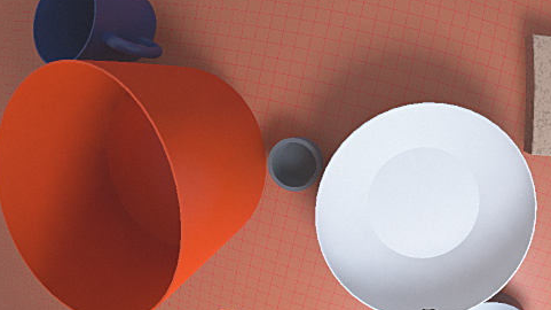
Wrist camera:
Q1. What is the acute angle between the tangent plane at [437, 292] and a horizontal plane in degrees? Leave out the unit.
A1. 47

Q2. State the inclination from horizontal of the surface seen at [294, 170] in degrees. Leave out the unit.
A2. 1

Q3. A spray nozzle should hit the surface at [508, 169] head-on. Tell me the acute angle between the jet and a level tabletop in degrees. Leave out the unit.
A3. 41

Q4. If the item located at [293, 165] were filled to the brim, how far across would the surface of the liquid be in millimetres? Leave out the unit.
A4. 39

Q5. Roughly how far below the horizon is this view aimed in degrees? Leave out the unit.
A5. 71

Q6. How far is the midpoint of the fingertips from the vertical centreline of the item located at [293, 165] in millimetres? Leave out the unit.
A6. 64

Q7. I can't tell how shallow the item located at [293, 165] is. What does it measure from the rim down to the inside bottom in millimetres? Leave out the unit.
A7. 22

